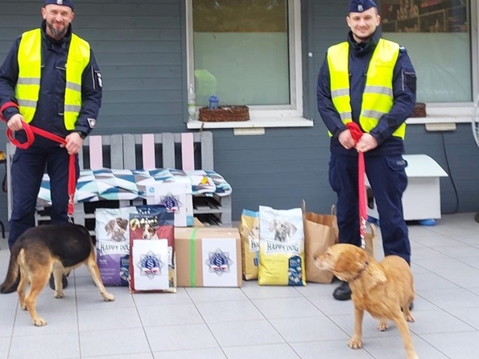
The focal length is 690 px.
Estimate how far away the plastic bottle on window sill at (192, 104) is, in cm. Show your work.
Edge pixels: (189, 83), (193, 120)
True size ≈ 33.0 cm
Size in pixels = √((193 − 189)² + (120 − 83)²) = 37 px
Depth = focal length × true size ÷ size in pixels = 690 × 33.0 ÷ 37 = 615.4 cm
